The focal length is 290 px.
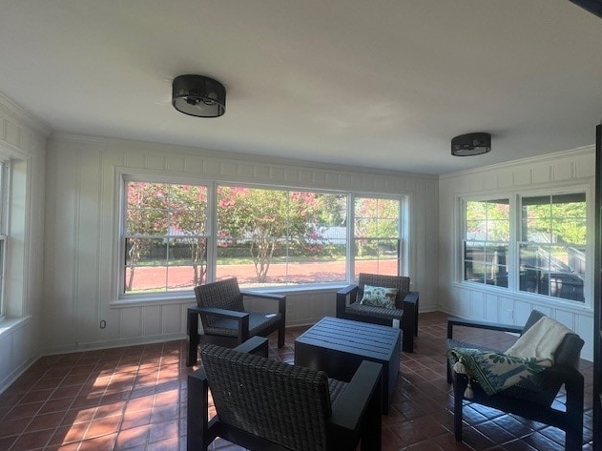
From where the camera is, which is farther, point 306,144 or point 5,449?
point 306,144

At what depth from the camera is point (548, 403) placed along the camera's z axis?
1851 mm

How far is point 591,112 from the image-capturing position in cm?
233

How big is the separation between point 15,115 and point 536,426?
4.79 metres

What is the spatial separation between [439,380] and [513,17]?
2.78 m

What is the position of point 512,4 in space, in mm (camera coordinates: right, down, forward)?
(897, -937, 1237)

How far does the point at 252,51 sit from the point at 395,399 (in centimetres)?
274

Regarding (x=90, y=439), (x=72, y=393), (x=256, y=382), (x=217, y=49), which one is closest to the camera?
(x=256, y=382)

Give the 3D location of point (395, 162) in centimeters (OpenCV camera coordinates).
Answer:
(137, -92, 425)

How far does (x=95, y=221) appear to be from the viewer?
3266 mm

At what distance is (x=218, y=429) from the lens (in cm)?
158

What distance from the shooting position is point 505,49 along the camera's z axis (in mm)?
1539

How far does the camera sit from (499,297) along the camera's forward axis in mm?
4207

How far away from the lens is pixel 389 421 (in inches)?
84.1

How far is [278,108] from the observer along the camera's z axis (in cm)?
238

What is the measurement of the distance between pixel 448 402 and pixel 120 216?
12.4ft

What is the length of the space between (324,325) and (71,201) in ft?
9.98

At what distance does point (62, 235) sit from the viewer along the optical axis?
3138mm

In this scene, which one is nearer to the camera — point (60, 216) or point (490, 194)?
point (60, 216)

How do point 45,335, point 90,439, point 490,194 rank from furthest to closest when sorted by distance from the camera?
point 490,194
point 45,335
point 90,439

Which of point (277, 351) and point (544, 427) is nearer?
point (544, 427)

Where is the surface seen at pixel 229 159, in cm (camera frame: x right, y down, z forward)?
(-94, -87, 384)

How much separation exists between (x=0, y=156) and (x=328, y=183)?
361cm
